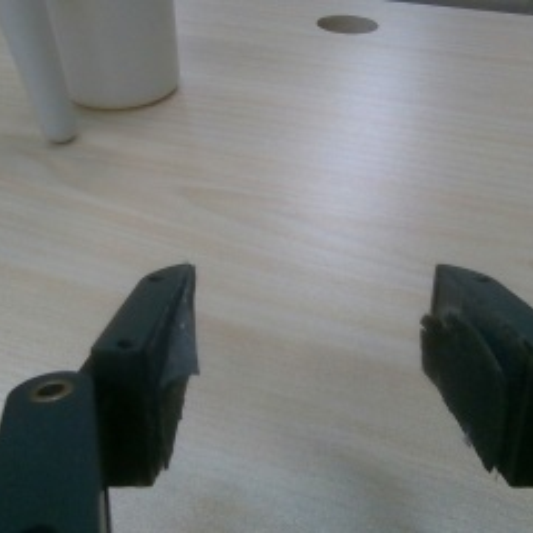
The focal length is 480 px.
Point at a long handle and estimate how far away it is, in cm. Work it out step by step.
Location: (25, 25)
Edges: (21, 74), (58, 61)
Size in the image = sqrt((58 - 21)^2 + (74 - 61)^2) = 39 px
Real size ≈ 1.8 cm
Distance from the camera = focal length * real size / size in the image = 480 * 1.8 / 39 = 22.2 cm
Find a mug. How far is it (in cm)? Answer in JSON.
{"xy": [94, 47], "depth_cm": 24.3}
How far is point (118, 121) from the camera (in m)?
0.26
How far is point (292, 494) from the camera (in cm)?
12.0
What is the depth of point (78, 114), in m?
0.27
